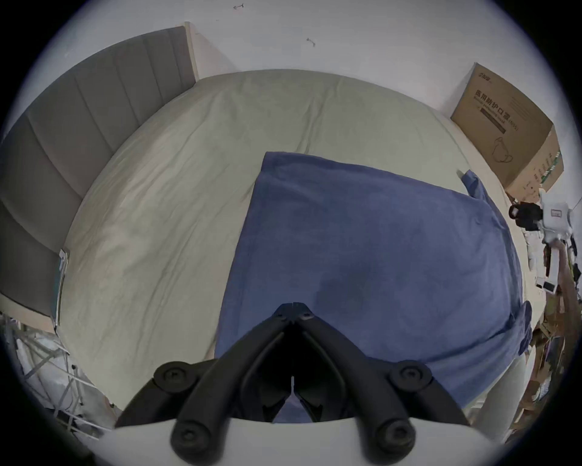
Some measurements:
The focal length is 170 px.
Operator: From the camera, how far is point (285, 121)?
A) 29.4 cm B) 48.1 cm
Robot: A
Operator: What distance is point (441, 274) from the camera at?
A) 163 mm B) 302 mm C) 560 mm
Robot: A
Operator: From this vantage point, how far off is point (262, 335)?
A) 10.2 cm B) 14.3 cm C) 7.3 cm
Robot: C
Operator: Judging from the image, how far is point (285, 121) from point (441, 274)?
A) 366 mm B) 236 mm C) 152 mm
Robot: A
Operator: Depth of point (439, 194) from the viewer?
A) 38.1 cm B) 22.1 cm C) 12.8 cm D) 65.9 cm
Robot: B
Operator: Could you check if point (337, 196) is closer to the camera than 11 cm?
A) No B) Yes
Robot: A
